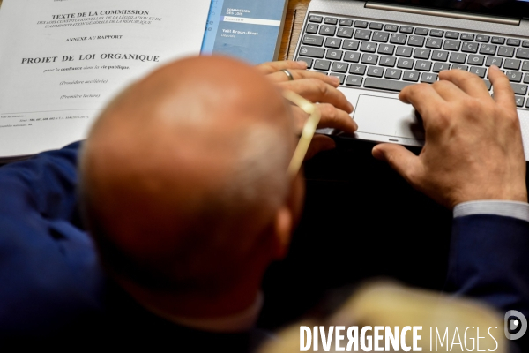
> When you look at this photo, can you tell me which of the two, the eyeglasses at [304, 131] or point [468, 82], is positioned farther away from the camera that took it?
point [468, 82]
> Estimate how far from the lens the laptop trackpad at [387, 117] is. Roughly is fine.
about 0.78 m
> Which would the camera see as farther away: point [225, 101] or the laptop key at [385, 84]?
the laptop key at [385, 84]
